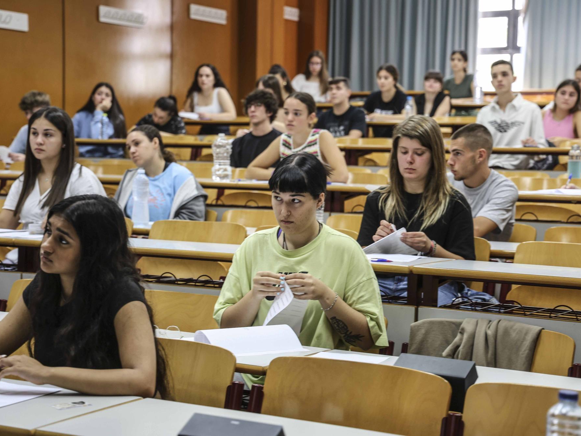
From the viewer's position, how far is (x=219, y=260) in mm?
2995

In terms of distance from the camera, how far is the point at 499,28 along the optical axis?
39.7ft

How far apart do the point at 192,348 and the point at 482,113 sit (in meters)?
4.96

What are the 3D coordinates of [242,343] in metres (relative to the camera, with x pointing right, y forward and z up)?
(-0.14, 2.06, -0.36)

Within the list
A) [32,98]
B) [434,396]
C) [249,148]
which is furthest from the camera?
[32,98]

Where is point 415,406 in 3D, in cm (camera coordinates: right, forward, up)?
(28, 161, -42)

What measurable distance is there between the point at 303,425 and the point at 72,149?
2.55 meters

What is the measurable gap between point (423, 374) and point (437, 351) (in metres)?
0.69

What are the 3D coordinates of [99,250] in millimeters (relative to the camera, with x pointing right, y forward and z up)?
(-477, 1793, -82)

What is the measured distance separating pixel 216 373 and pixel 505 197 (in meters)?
2.18

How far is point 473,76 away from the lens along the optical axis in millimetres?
9758

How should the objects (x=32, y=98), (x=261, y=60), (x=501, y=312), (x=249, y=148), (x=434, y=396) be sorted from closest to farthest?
(x=434, y=396) < (x=501, y=312) < (x=249, y=148) < (x=32, y=98) < (x=261, y=60)

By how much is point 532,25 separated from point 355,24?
2888 millimetres

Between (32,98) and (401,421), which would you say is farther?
(32,98)

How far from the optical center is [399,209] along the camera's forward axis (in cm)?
303

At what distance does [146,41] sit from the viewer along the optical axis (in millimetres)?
9547

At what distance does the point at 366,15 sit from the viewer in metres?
12.4

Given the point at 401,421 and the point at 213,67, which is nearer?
the point at 401,421

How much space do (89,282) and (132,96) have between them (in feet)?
26.4

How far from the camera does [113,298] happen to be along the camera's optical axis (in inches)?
68.9

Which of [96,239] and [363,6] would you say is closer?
[96,239]

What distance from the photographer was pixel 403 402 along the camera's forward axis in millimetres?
1617

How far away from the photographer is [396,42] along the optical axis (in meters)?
12.2
